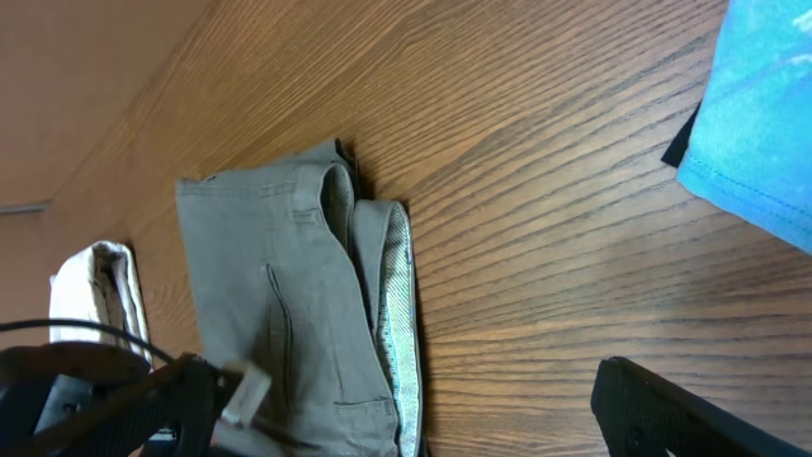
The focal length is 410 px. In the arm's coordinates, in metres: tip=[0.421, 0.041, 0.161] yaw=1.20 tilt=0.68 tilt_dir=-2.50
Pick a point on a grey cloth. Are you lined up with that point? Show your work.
Grey cloth: at (311, 317)
Going straight down, the gripper lands at: (572, 267)
Gap right in the image ≈ -0.197 m
Gap up in the image ≈ -0.062 m
Image right, in the arm's axes = (cos(yaw), sin(yaw)) = (cos(1.20), sin(1.20)) = (0.362, 0.932)
Image up, in the arm's axes = (-sin(yaw), cos(yaw)) = (-0.932, 0.362)
Move = gap right × image right + gap up × image up = -0.197 × (0.362, 0.932) + (-0.062) × (-0.932, 0.362) = (-0.014, -0.206) m
New position = tip + move = (0.421, 0.041) + (-0.014, -0.206) = (0.407, -0.165) m
Length of the move = √((-0.014)² + (-0.206)²) = 0.206 m
Lined up (within 0.02 m)? 0.206 ≥ 0.02, so no
